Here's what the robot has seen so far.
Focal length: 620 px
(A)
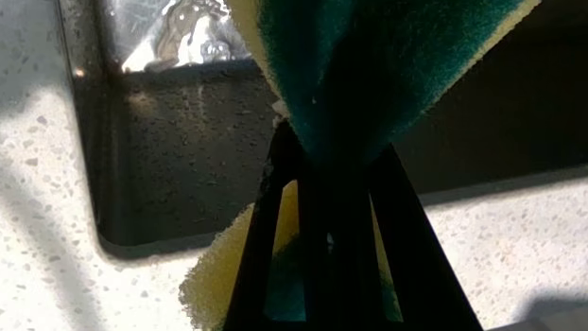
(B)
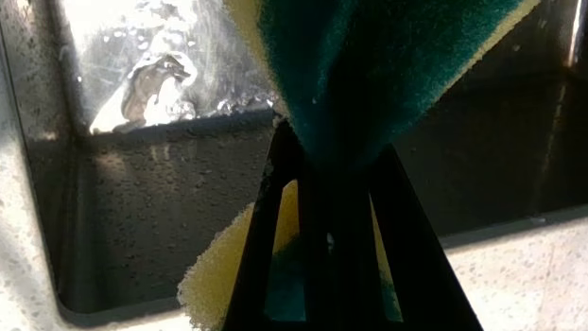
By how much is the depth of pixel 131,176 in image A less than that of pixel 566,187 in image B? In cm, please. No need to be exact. 6
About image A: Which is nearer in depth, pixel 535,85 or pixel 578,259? pixel 578,259
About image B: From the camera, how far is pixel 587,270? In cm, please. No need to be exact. 40
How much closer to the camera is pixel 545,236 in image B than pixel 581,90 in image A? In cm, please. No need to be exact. 9
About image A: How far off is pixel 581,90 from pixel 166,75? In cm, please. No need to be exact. 31
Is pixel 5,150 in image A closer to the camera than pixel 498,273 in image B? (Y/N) Y
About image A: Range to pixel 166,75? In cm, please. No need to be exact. 47
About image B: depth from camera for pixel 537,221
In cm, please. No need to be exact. 38
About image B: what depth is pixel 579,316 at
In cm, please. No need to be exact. 42
